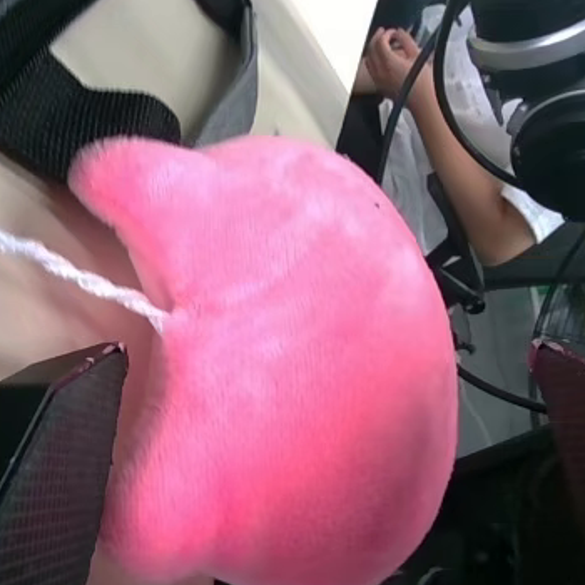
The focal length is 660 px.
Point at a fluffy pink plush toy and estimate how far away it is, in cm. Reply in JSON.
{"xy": [284, 472], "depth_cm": 10.0}
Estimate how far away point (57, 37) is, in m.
0.151
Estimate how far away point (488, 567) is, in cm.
26.5
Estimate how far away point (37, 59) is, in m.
0.141
